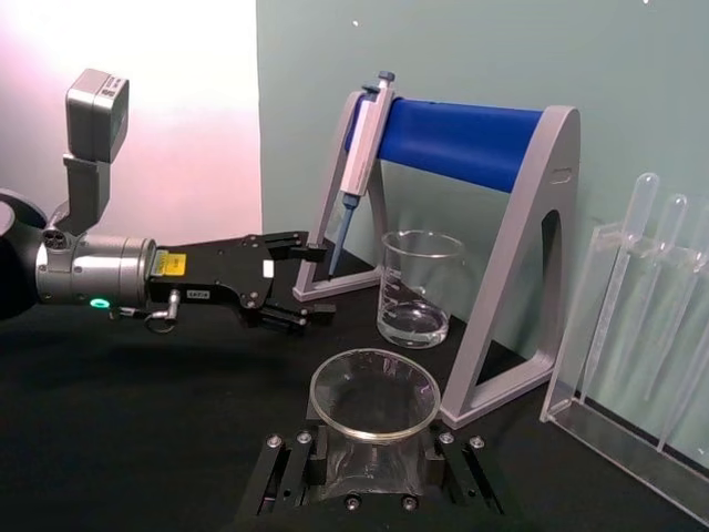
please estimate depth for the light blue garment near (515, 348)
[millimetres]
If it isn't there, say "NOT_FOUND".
NOT_FOUND

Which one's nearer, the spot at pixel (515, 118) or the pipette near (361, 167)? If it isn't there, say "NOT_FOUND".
spot at pixel (515, 118)

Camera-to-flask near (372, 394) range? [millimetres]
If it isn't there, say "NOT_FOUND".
176

